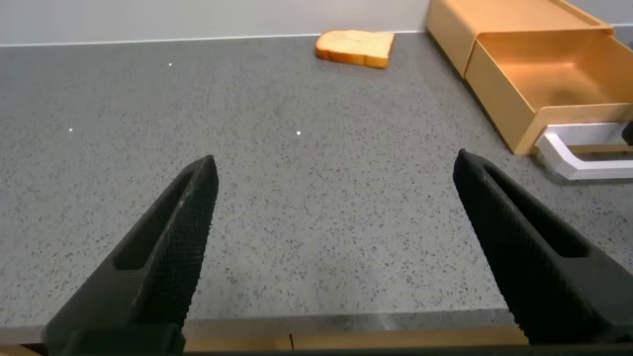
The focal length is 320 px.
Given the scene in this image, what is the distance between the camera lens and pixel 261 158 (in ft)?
1.243

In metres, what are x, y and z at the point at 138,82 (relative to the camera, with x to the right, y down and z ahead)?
(-0.276, -0.152, 0.510)

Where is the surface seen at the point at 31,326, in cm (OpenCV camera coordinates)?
(-21.8, 11.7, 24.7)

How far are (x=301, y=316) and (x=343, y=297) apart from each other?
0.038 m

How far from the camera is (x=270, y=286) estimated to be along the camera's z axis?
267 mm

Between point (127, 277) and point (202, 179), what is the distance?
4.2 cm

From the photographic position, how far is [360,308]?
253 millimetres

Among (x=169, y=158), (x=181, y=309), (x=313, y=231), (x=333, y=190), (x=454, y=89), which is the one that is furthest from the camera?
(x=454, y=89)

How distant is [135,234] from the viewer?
0.080m

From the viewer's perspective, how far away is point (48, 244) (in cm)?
29.7

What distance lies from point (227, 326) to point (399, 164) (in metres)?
0.244

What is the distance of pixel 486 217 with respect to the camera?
9.9 centimetres

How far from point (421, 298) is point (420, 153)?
0.596 ft

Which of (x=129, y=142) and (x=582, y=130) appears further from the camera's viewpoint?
(x=129, y=142)

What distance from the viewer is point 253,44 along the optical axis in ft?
1.980

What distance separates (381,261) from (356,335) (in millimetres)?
64

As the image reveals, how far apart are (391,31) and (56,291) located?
2.138 ft

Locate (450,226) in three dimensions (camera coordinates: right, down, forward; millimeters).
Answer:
(135, 48, 307)

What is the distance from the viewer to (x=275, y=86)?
1.624 feet

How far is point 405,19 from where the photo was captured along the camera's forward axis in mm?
620

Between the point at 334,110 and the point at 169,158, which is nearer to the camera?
the point at 169,158

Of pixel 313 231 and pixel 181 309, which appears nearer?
pixel 181 309

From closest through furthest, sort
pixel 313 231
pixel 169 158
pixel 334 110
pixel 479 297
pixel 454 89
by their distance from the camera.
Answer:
pixel 479 297 < pixel 313 231 < pixel 169 158 < pixel 334 110 < pixel 454 89
